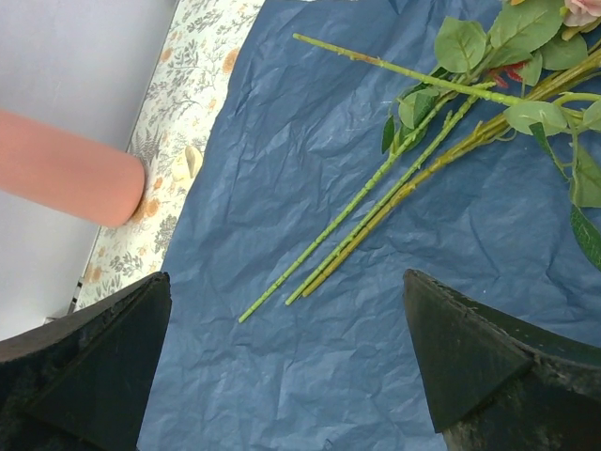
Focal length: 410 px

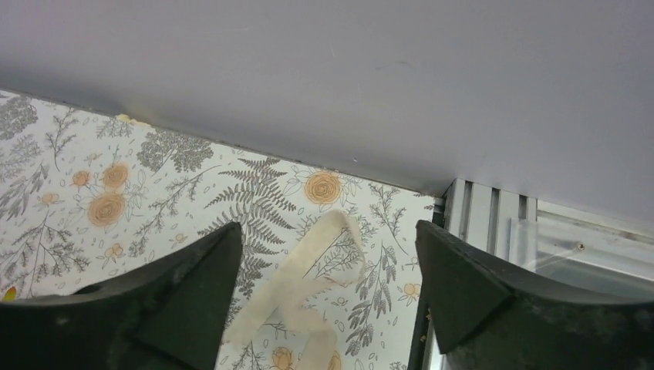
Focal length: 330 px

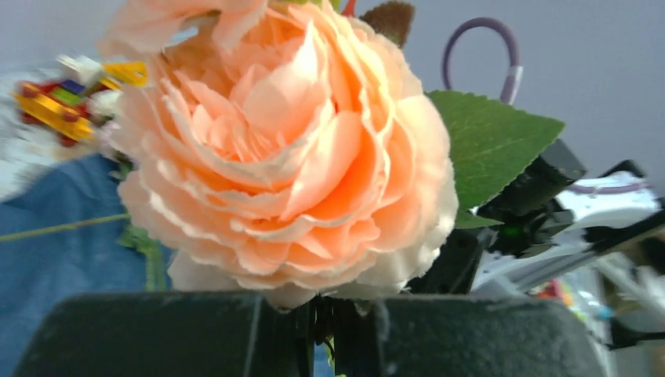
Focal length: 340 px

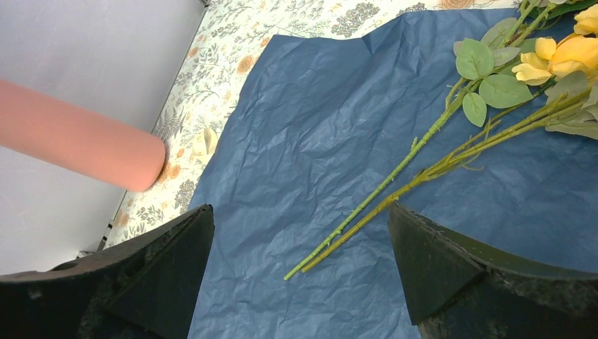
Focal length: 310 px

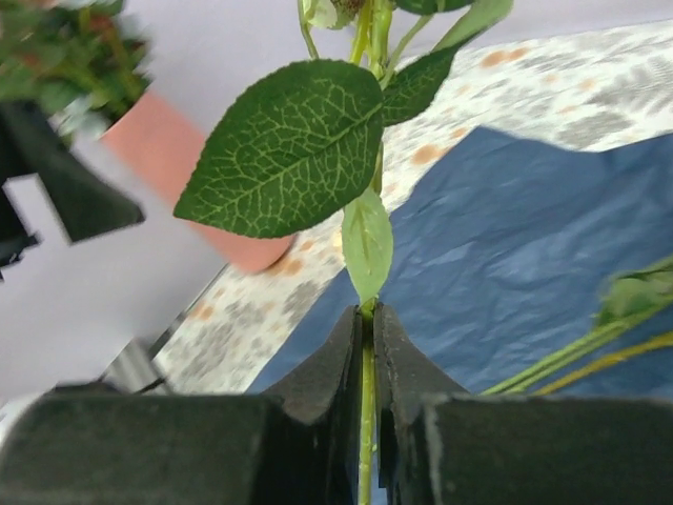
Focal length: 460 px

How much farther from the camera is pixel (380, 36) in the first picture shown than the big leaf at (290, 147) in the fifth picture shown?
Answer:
11.7 in.
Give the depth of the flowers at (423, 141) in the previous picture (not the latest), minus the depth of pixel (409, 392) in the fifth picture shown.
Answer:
8.9 in.
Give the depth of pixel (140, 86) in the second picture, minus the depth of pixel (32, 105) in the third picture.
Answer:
-4.8 in.
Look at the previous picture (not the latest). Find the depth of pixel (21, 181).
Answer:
24.0 in.
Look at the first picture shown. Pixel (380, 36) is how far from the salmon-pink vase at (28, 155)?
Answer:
18.0 in.
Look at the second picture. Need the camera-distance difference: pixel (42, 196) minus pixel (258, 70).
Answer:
2.5 in.
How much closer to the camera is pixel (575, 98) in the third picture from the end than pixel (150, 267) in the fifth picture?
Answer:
8.4 in.
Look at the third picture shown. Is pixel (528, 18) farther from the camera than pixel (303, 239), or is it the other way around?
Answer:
Pixel (528, 18).
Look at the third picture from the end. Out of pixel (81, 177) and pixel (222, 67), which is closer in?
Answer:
Pixel (222, 67).
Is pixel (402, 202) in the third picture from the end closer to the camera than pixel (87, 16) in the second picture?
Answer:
Yep.
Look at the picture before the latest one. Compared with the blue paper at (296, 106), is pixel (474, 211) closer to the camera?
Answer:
Yep.
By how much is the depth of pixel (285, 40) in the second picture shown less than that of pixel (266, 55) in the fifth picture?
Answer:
21.7 in.
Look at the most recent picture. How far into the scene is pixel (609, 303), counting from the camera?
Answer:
12.2 in.
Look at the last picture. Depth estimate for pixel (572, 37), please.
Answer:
23.3 in.
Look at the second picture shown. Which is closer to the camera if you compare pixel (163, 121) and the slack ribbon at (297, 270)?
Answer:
The slack ribbon at (297, 270).
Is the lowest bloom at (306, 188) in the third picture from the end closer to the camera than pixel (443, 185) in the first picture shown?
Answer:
Yep.
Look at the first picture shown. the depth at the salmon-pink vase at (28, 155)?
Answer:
20.3 in.
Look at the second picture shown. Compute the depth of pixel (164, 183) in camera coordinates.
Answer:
14.7 in.
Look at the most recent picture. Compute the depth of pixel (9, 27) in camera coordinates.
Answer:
16.6 in.
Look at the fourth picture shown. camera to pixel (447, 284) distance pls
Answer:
3.5 in.
